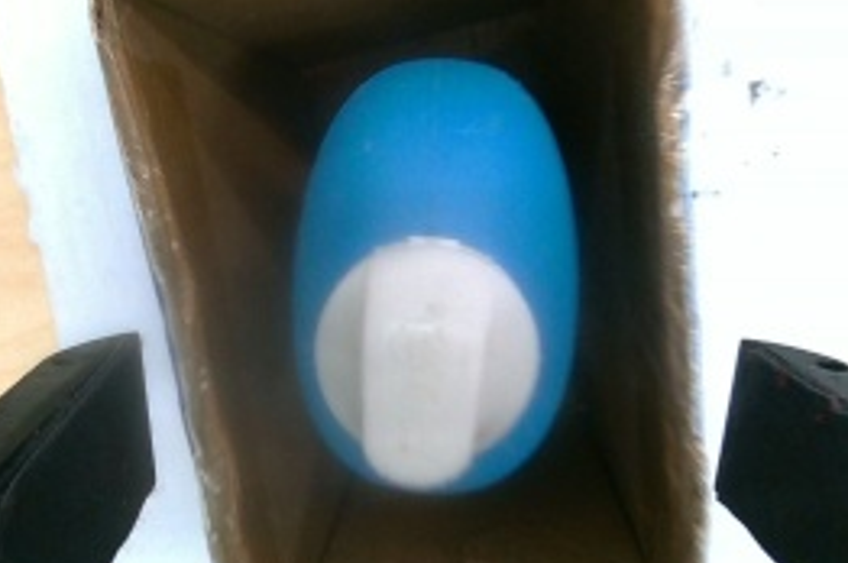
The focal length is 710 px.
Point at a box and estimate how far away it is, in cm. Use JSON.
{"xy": [221, 82], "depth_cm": 17.3}
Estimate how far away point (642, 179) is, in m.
0.128
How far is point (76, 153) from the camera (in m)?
0.309
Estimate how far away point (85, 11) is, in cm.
29.5
